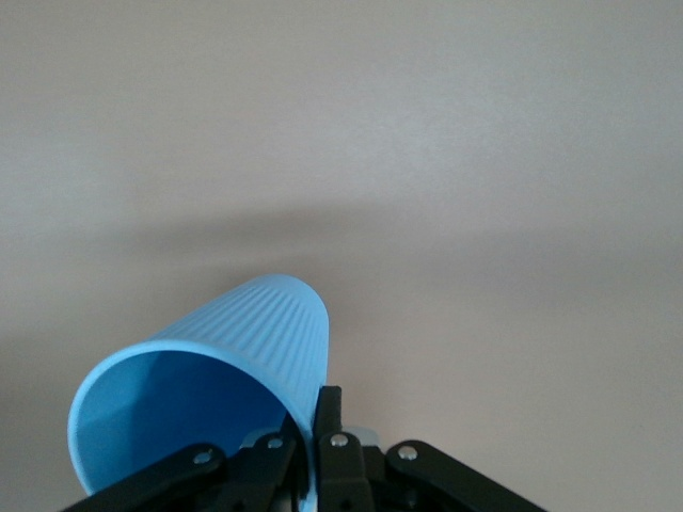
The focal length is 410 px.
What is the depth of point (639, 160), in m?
0.379
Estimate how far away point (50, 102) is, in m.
0.368
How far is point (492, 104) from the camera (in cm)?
36.9
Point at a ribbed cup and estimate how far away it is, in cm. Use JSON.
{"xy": [221, 376], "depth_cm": 20.1}
